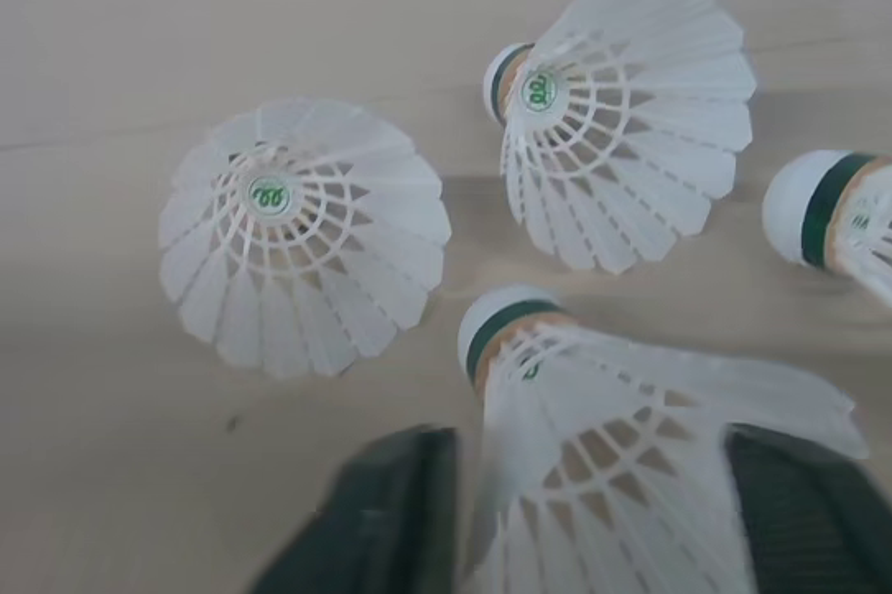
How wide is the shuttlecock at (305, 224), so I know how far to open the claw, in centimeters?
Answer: About 6.6 centimeters across.
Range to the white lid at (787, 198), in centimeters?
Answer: Its depth is about 14.7 centimeters.
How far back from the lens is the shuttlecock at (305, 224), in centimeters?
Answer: Estimated at 15.7 centimeters.
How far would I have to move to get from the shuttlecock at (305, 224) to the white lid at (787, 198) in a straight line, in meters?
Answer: It's about 0.114 meters.
